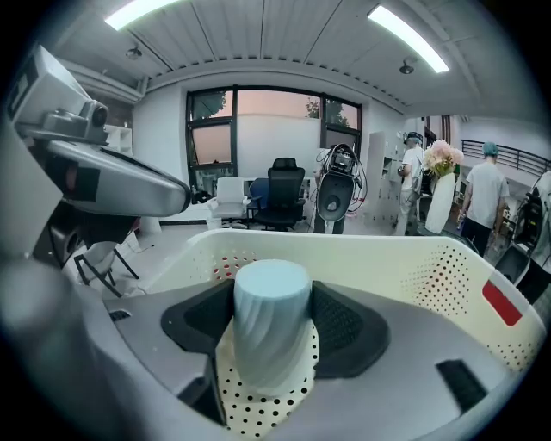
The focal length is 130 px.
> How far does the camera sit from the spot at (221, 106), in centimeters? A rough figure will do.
Roughly 187 cm
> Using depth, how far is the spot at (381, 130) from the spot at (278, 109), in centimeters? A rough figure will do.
Roughly 221 cm
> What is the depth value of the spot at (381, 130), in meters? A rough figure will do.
Roughly 1.97 m
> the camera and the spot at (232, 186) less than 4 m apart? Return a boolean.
True
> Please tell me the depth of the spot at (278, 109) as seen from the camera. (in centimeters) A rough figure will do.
Roughly 203 cm
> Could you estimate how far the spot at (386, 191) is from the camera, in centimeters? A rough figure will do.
Roughly 202 cm
